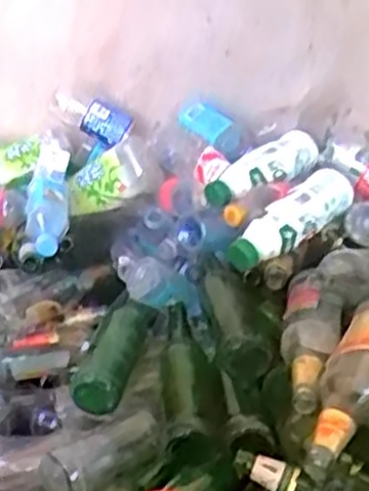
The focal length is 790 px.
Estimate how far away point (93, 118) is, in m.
1.354
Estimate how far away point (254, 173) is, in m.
1.147
